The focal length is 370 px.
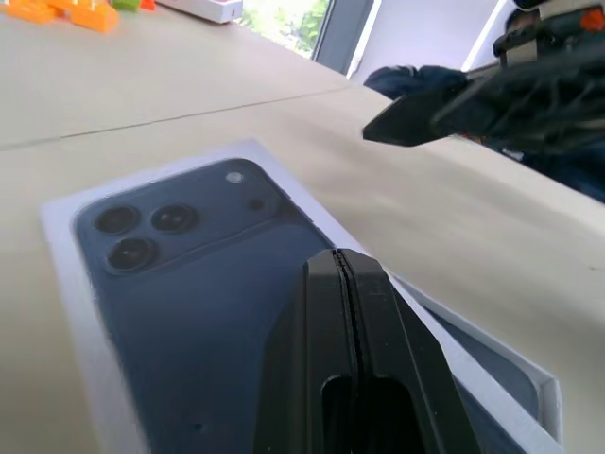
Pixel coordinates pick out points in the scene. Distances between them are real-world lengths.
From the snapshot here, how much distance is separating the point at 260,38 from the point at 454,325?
1.598ft

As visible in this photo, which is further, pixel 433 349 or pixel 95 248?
pixel 95 248

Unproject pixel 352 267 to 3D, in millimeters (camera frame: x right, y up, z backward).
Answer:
(10, -8, -79)

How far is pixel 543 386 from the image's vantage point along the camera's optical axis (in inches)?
6.13

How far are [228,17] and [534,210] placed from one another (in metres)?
0.469

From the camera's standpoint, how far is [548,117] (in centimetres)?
15.2

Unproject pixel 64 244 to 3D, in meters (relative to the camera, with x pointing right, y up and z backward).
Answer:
(-0.087, -0.005, -0.131)

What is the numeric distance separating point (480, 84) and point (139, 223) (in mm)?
141

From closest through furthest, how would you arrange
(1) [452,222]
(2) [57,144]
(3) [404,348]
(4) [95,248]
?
(3) [404,348]
(4) [95,248]
(2) [57,144]
(1) [452,222]

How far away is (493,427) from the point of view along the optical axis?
0.316 ft

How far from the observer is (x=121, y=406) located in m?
0.086

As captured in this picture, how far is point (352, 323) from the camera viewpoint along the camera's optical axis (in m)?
0.064

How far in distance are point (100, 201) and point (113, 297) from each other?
58mm

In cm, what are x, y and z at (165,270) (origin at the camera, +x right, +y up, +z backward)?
(-4.5, -1.3, -11.8)

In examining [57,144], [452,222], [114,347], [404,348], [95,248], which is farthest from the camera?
[452,222]

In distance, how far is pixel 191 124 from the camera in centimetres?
25.0

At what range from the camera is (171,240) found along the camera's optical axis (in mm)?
127

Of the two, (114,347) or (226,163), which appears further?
(226,163)

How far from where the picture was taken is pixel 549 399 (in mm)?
152

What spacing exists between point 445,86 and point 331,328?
0.126 m

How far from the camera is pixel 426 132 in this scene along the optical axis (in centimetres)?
15.8

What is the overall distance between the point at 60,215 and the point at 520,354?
20.2 centimetres
